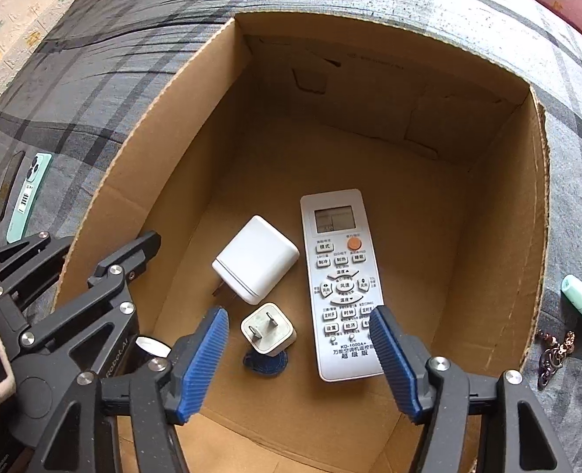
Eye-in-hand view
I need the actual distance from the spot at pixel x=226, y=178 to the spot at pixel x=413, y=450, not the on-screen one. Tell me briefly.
Approximately 10 inches.
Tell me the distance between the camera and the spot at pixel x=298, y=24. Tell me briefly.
Estimated at 6 inches.
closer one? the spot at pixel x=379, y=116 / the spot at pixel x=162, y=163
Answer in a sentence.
The spot at pixel x=162, y=163 is in front.
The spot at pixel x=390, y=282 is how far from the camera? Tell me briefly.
Depth: 7 inches.
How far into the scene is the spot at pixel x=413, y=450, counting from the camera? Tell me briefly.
Roughly 4 inches.
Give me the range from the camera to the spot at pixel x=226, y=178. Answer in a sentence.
It's about 9 inches away.
